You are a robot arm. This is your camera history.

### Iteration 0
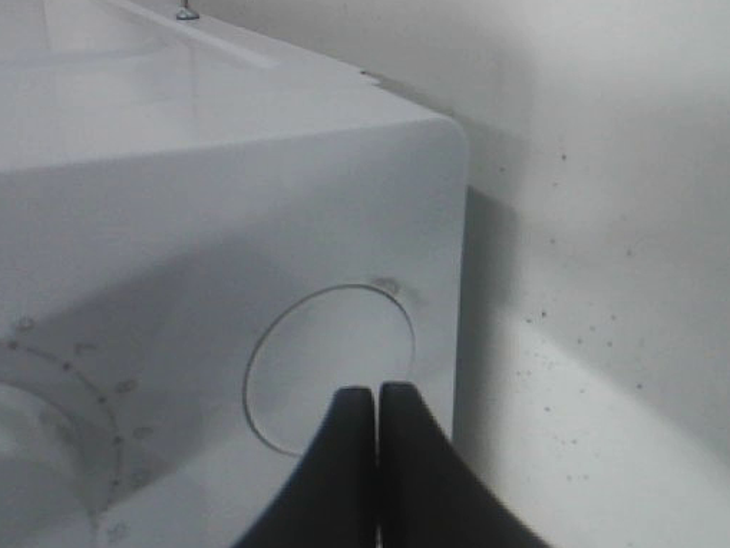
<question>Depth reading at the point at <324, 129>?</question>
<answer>about 0.117 m</answer>

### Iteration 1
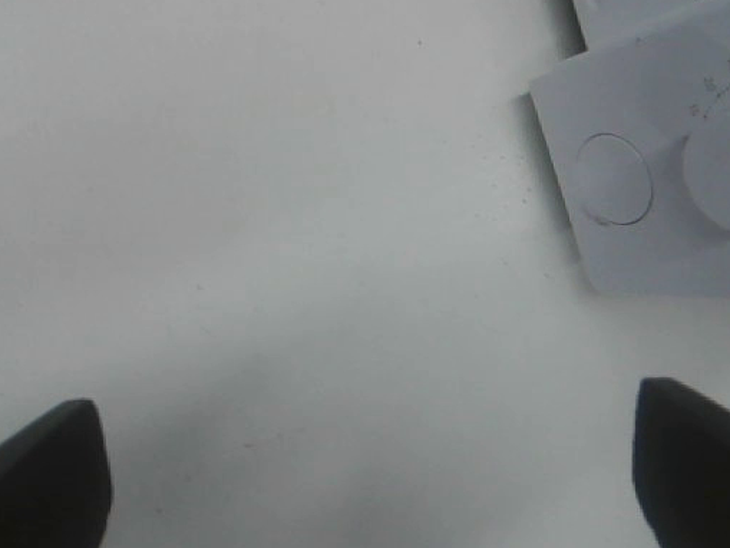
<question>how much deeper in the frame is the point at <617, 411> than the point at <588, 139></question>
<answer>about 0.066 m</answer>
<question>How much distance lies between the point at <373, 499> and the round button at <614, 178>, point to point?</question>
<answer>about 0.145 m</answer>
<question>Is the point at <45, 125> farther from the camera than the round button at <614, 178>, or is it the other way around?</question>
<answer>the round button at <614, 178></answer>
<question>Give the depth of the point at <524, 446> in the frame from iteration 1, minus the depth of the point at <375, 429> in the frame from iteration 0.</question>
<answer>0.198 m</answer>
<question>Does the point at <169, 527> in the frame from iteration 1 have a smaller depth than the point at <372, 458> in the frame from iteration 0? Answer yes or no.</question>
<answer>no</answer>
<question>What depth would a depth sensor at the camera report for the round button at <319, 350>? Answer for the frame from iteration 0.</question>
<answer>about 0.122 m</answer>
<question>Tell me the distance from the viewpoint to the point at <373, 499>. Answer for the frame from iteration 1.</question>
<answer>about 0.268 m</answer>
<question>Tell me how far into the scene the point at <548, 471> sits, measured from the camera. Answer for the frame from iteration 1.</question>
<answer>about 0.306 m</answer>
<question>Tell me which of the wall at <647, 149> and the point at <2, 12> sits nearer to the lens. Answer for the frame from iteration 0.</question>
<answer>the wall at <647, 149></answer>
